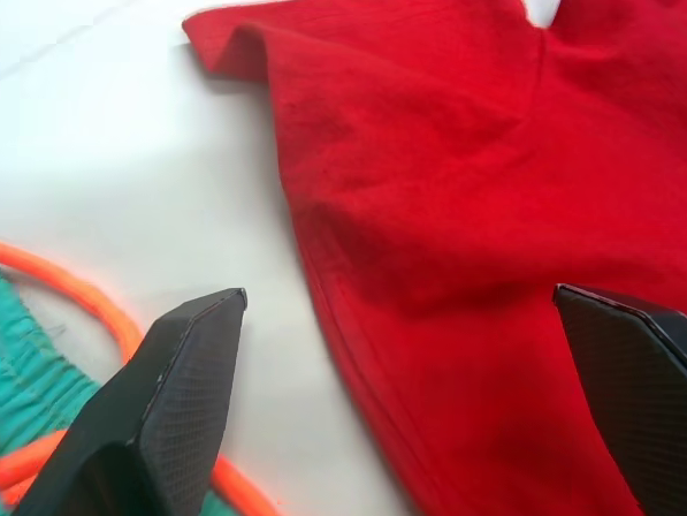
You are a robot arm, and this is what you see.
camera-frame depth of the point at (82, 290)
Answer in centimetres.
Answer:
10 cm
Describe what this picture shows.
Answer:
A red piece of fabric lies on a white surface between two black gripper fingers, with an orange cord and some gathered teal fabric at the lower left.
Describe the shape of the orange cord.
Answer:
It is long, thin and rounded, and bends in a curve.
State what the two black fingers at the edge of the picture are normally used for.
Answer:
Gripping and picking up objects.
